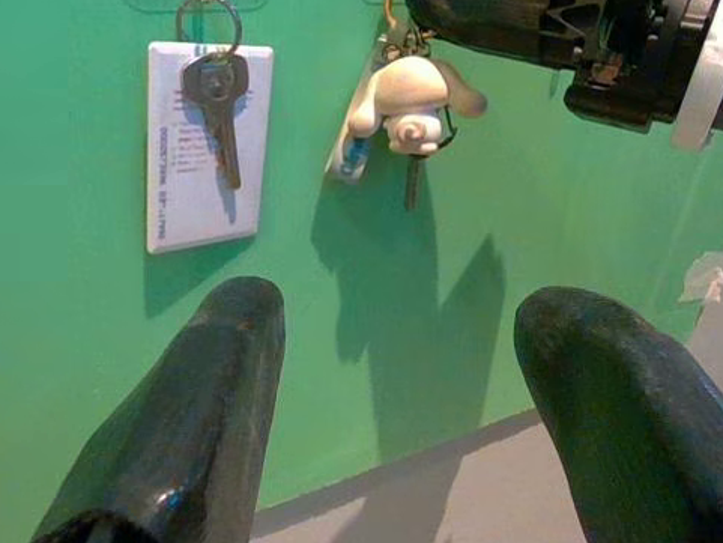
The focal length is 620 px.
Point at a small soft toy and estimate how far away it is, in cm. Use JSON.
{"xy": [408, 92], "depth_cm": 23.5}
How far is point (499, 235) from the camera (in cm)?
34.9
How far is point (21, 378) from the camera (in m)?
0.25
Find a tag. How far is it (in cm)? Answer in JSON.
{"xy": [194, 211], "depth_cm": 24.7}
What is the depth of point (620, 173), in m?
0.38
